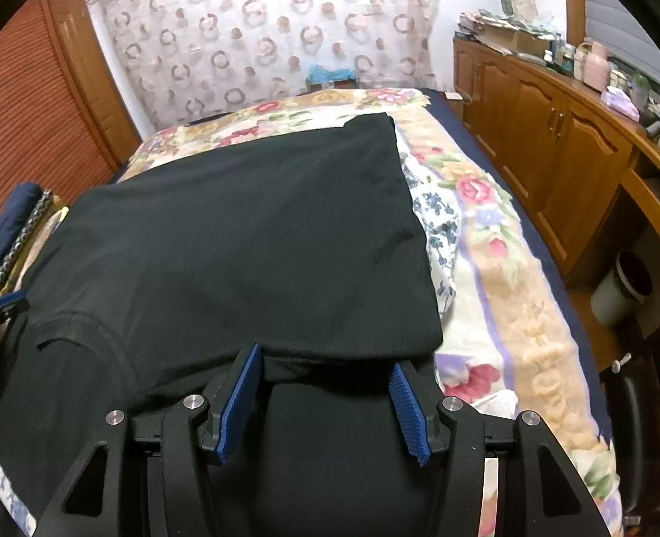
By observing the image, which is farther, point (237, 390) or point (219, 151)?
point (219, 151)

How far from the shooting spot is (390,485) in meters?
0.078

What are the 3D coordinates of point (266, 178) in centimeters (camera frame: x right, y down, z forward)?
(-5.0, -7.2, 21.1)

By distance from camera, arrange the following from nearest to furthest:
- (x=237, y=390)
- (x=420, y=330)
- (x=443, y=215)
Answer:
1. (x=237, y=390)
2. (x=420, y=330)
3. (x=443, y=215)

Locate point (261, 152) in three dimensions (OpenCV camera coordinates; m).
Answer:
(-0.062, -0.106, 0.235)

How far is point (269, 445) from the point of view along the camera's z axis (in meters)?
0.095

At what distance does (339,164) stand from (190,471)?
0.604ft

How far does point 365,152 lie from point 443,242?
0.314 meters

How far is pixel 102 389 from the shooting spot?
0.127 m

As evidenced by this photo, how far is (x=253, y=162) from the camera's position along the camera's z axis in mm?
232

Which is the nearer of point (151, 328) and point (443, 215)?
point (151, 328)

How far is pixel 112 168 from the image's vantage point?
100.6 centimetres

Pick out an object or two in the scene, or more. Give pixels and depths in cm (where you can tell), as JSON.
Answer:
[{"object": "floral cover", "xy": [502, 265], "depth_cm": 44.2}, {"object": "wooden wardrobe", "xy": [25, 111]}, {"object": "wooden cabinet", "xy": [560, 149]}]

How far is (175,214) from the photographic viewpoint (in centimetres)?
21.9

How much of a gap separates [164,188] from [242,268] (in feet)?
0.613

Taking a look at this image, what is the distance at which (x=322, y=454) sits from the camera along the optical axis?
0.091 meters

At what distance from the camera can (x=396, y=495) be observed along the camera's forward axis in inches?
2.93

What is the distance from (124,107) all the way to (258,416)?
249.4 centimetres
